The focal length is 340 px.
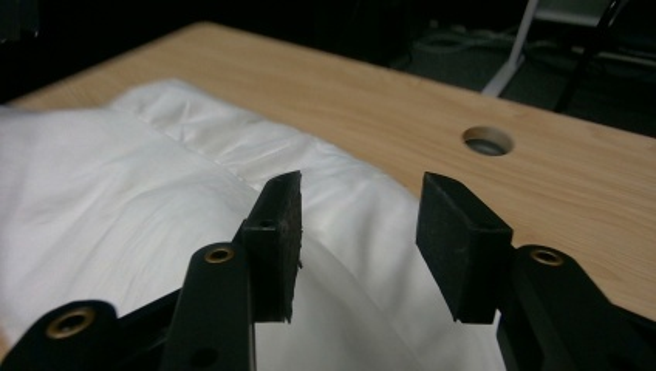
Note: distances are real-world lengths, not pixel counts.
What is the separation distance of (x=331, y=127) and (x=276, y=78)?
0.14 meters

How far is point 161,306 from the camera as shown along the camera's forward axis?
66 mm

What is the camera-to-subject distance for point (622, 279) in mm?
231

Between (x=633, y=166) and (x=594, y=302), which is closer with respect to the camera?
(x=594, y=302)

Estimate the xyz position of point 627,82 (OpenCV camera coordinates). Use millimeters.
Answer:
(1376, -471, 1533)

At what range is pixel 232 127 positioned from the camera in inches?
13.91

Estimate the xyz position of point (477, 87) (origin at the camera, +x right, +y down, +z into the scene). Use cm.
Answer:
(71.0, -46.4, 158.7)

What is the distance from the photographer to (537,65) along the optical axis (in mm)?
1691

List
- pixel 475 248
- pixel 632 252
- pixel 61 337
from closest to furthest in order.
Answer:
pixel 61 337, pixel 475 248, pixel 632 252

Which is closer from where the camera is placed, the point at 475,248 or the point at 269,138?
the point at 475,248

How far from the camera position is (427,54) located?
73.93 inches

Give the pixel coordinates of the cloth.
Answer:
(141, 217)

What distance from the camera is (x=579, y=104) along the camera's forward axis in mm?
1433

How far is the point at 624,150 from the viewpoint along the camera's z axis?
1.061 feet

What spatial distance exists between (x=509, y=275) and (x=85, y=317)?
3.16 inches

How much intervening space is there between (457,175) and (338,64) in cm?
25.9

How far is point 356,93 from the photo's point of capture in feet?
1.39

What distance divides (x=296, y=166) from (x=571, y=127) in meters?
0.29
